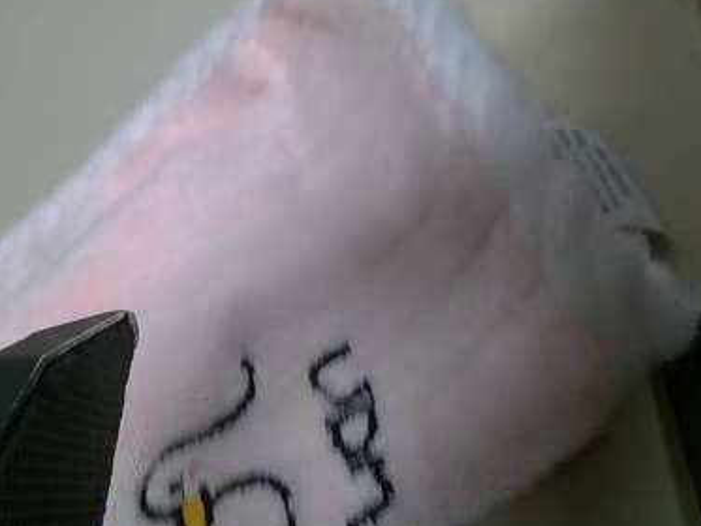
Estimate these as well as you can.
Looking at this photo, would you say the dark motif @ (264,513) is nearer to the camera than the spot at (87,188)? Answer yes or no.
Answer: yes
